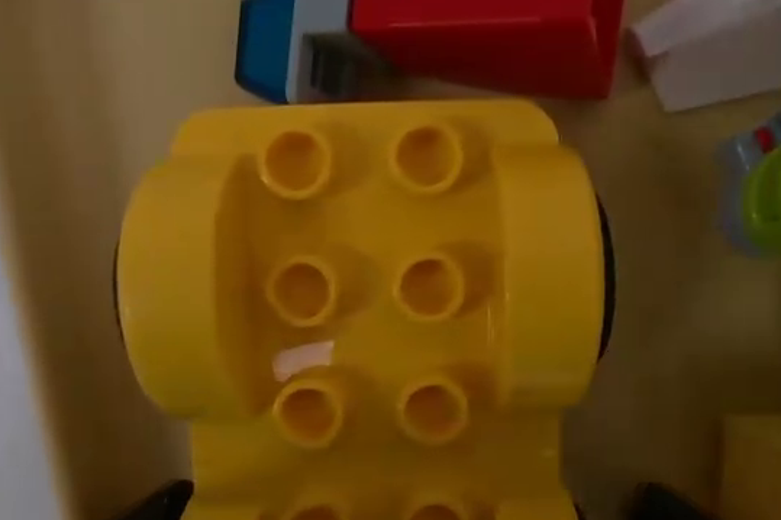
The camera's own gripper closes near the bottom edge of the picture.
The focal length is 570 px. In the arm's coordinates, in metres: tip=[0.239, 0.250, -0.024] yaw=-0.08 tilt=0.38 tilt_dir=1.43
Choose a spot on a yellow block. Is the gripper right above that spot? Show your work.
Yellow block: at (361, 286)
Going straight down, the gripper lands at: (413, 514)
Offset right in the image ≈ -0.007 m
Offset up in the image ≈ 0.039 m
Image right, in the arm's axes = (cos(yaw), sin(yaw)) = (cos(-0.08), sin(-0.08)) = (0.997, -0.080)
Image up, in the arm's axes = (-sin(yaw), cos(yaw)) = (0.080, 0.997)
Move = offset right × image right + offset up × image up = -0.007 × (0.997, -0.080) + 0.039 × (0.080, 0.997) = (-0.004, 0.039) m
New position = tip + move = (0.239, 0.250) + (-0.004, 0.039) = (0.235, 0.289) m
Distance to move = √((-0.004)² + 0.039²) = 0.039 m
Lined up (within 0.02 m)? 0.039 ≥ 0.02, so no
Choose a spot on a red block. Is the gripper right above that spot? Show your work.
Red block: at (522, 25)
Going straight down, the gripper lands at: (413, 514)
Offset right in the image ≈ 0.013 m
Offset up in the image ≈ 0.068 m
Image right, in the arm's axes = (cos(yaw), sin(yaw)) = (cos(-0.08), sin(-0.08)) = (0.997, -0.080)
Image up, in the arm's axes = (-sin(yaw), cos(yaw)) = (0.080, 0.997)
Move = offset right × image right + offset up × image up = 0.013 × (0.997, -0.080) + 0.068 × (0.080, 0.997) = (0.018, 0.067) m
New position = tip + move = (0.239, 0.250) + (0.018, 0.067) = (0.257, 0.317) m
Distance to move = √(0.018² + 0.067²) = 0.069 m
Lined up (within 0.02 m)? 0.069 ≥ 0.02, so no
